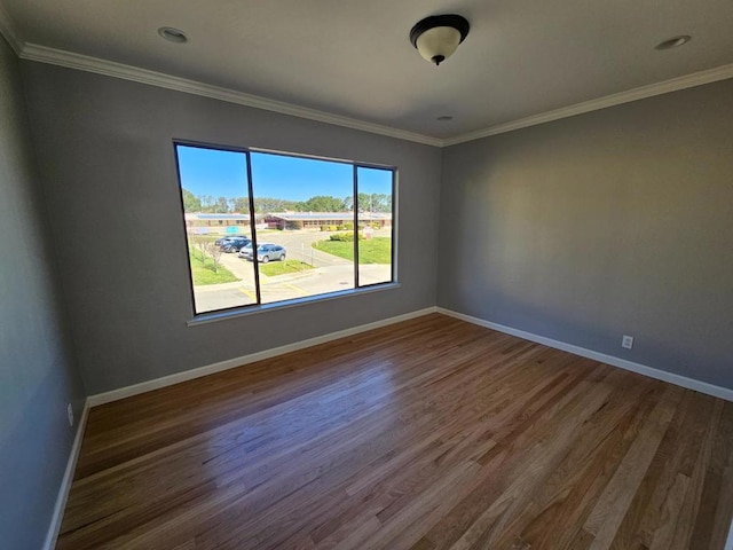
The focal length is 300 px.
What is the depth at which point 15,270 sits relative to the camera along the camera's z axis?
145 centimetres

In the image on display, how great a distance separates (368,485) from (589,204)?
3.29 m

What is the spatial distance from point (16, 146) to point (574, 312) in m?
4.70

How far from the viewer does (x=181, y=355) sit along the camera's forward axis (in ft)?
9.03

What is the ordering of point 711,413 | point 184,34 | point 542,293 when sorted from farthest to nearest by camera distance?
1. point 542,293
2. point 711,413
3. point 184,34

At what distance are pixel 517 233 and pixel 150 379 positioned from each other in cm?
418

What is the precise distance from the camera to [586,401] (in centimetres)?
246

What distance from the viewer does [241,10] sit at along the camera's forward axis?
1.65 meters

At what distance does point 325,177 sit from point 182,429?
2.79 meters

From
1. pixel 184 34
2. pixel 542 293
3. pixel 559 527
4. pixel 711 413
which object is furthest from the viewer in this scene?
pixel 542 293

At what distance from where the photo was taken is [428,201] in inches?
175

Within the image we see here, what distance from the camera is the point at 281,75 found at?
2371mm

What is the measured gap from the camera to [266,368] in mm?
3029

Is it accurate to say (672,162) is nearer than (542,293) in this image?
Yes

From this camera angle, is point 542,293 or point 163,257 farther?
point 542,293

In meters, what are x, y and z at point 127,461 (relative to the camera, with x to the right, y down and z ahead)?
(-1.50, 1.17, 1.88)

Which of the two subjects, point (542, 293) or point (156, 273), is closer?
point (156, 273)

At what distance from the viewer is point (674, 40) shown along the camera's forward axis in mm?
1922

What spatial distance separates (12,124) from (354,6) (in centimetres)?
200

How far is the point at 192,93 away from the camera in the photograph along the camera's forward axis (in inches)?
99.5

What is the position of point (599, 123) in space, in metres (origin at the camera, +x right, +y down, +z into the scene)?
(2.28, -1.49, 2.93)

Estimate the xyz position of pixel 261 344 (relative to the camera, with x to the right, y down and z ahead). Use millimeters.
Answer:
(-1119, 740, 3197)

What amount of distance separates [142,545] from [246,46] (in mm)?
2841
